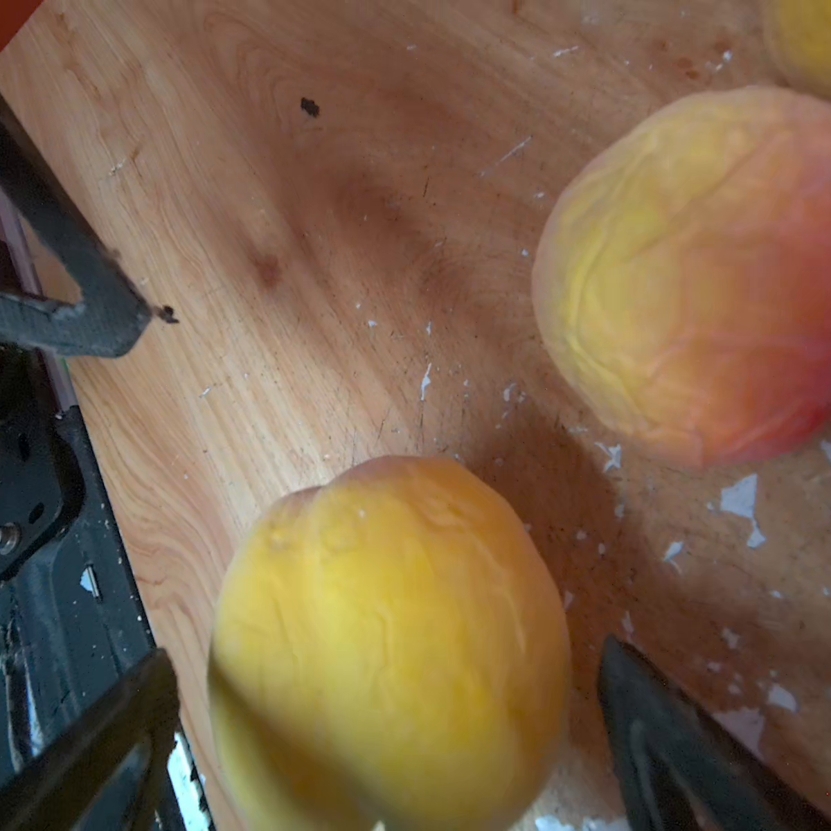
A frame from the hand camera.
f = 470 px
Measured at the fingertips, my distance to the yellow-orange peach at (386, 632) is 2.3 cm.
